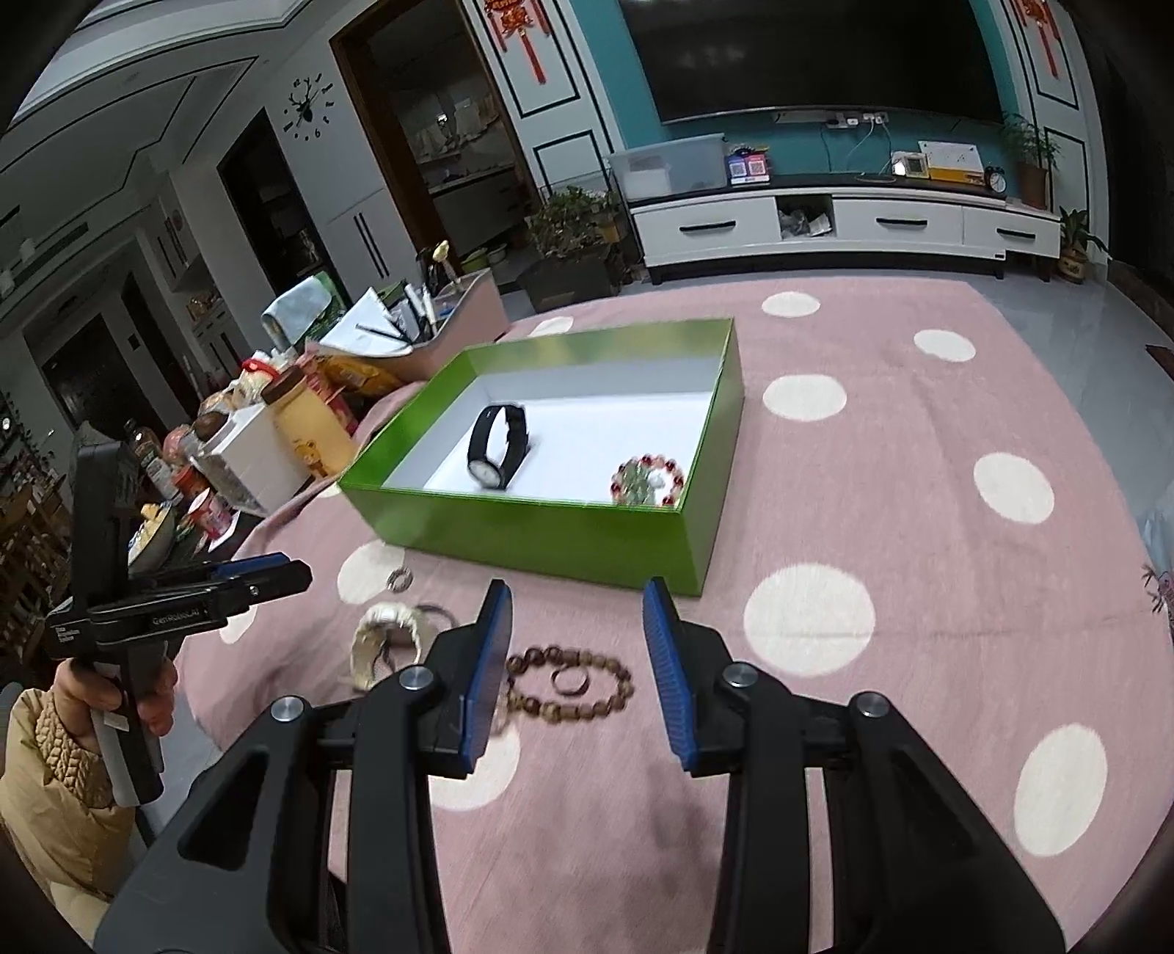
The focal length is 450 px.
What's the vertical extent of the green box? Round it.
7 cm
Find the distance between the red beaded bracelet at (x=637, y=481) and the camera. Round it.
32 cm
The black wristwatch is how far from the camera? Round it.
36 cm
